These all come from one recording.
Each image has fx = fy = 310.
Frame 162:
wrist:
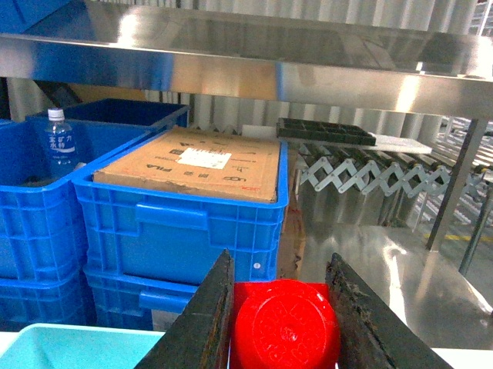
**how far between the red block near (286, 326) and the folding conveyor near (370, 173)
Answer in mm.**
1440 mm

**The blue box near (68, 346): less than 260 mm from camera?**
nope

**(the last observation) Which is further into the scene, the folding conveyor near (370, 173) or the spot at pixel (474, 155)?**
the folding conveyor near (370, 173)

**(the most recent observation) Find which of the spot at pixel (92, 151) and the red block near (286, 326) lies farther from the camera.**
the spot at pixel (92, 151)

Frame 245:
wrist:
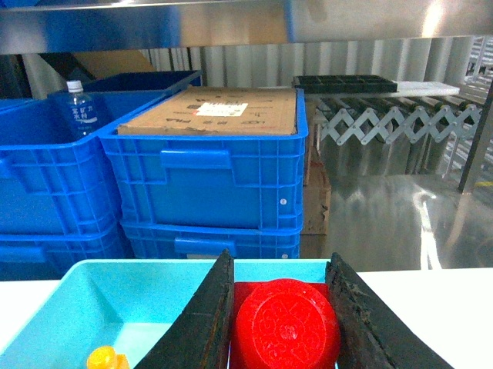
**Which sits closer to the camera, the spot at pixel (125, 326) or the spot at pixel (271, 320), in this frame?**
the spot at pixel (271, 320)

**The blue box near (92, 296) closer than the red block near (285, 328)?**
nope

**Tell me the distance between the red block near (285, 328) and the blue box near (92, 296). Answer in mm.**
376 mm

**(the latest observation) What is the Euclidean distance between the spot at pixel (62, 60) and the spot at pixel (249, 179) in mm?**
1161 mm

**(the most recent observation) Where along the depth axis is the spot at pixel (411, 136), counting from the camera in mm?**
1347 mm

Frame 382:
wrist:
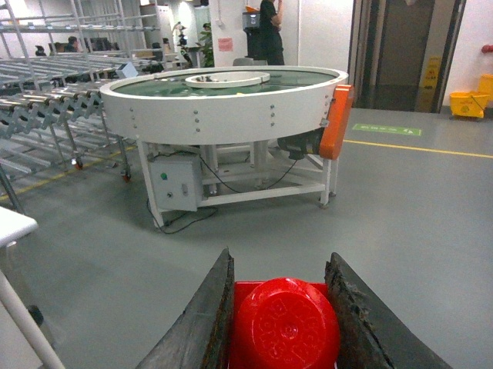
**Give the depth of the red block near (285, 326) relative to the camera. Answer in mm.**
73 mm

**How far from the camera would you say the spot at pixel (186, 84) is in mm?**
2180 mm

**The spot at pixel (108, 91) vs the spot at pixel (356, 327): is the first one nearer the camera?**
nope

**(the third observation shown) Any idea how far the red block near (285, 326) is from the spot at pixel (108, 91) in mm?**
2056 mm

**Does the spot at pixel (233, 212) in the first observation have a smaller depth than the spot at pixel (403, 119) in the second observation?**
yep

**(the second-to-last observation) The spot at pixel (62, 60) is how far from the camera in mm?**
1210 mm

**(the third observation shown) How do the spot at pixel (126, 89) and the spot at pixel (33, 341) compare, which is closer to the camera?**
the spot at pixel (33, 341)

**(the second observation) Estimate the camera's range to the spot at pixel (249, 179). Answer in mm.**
468 mm

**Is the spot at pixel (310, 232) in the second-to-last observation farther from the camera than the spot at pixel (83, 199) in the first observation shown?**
yep

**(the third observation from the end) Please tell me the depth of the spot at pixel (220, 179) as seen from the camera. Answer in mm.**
539 mm

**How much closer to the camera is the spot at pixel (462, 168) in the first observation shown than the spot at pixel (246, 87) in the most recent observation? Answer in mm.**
887 mm

